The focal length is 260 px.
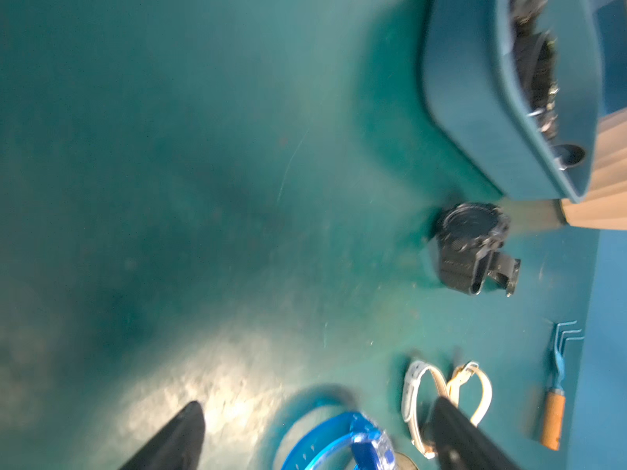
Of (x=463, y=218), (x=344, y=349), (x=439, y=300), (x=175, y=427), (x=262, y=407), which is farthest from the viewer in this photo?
(x=439, y=300)

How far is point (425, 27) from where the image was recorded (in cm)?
21.8

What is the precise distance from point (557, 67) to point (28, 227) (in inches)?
18.02

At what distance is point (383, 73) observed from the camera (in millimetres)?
193

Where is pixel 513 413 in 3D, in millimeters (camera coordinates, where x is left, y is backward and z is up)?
(-277, -346, -231)

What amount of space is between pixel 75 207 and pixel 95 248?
1.6 centimetres

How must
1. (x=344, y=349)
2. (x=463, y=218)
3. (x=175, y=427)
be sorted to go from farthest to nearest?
(x=463, y=218) > (x=344, y=349) > (x=175, y=427)

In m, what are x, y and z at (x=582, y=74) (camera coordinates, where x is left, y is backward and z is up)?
(-0.295, -0.287, 0.164)

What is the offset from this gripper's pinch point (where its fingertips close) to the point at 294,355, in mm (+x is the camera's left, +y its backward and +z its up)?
(14, -65, -15)

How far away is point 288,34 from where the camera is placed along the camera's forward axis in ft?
0.499

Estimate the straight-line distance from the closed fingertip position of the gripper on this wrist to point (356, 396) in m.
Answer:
0.114

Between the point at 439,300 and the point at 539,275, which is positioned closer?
the point at 439,300

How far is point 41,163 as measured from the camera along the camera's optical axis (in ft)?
0.327

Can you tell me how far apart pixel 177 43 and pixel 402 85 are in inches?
6.11

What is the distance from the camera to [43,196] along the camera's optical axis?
100 millimetres

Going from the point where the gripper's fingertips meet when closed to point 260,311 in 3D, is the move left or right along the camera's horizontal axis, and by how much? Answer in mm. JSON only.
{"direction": "left", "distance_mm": 32}

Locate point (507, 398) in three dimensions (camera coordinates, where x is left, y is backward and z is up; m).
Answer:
(-0.258, -0.334, -0.203)

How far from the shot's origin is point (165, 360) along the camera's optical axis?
0.122 metres

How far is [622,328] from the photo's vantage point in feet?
1.715

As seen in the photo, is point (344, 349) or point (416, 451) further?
point (416, 451)

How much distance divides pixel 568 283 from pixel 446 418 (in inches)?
22.38

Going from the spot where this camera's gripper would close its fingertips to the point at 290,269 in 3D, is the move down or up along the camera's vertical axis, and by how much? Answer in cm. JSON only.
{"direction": "up", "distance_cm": 3.4}

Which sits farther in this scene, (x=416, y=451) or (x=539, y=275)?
(x=539, y=275)

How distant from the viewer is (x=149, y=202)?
0.386ft

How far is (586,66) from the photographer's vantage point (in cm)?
28.3

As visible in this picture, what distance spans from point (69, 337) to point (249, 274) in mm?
74
